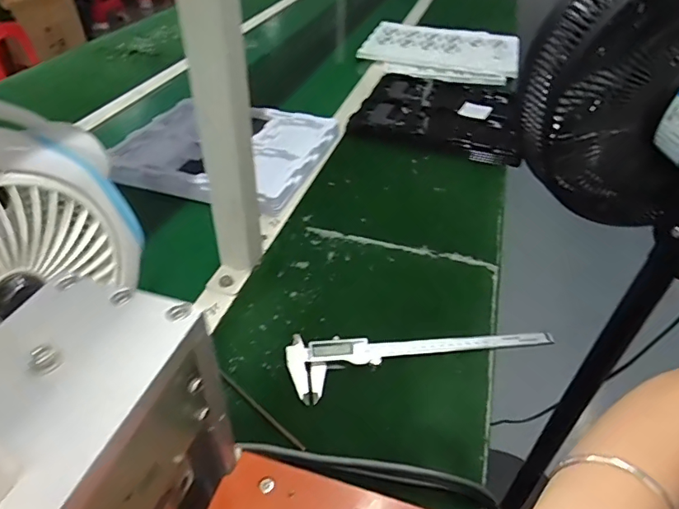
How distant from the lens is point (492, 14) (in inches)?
58.35

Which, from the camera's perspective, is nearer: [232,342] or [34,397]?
[34,397]

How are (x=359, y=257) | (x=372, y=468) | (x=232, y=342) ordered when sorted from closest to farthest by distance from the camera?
(x=372, y=468) → (x=232, y=342) → (x=359, y=257)

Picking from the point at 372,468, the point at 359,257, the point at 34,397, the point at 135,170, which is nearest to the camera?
the point at 34,397

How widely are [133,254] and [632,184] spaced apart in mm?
580

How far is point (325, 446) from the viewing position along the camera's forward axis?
42.0 cm

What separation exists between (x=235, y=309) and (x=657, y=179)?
0.516 m

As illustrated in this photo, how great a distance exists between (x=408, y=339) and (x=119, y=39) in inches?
45.76

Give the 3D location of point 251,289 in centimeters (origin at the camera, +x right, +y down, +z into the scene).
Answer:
(-10.4, 4.2, 56.9)

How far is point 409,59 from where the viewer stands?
114.8cm

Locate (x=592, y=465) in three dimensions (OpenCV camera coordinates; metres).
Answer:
(0.133, 0.112, 0.253)

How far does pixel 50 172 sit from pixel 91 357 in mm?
236

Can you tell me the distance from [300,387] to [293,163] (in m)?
0.378

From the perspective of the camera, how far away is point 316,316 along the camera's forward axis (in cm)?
54.0

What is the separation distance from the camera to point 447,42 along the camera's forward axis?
4.098 ft

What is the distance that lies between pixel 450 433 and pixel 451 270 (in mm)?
223

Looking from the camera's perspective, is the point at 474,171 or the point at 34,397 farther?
the point at 474,171

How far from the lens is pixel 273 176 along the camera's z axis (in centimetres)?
71.1

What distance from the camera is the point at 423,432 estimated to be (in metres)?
0.442

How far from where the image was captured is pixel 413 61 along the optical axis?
1.140 metres

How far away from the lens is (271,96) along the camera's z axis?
2.770m

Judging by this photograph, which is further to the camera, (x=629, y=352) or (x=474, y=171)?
(x=474, y=171)

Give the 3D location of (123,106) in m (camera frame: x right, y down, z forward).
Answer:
(-0.410, -0.280, 0.908)
